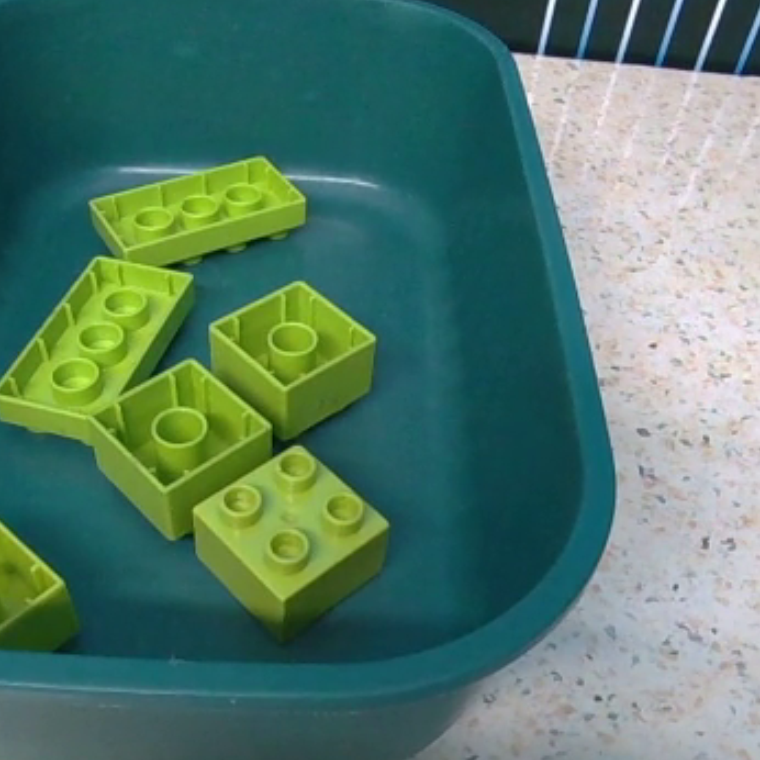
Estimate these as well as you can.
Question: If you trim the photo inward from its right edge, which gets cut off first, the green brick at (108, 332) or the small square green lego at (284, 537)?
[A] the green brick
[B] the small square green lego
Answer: B

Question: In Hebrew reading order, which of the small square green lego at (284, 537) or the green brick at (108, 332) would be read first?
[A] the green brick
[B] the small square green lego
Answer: B

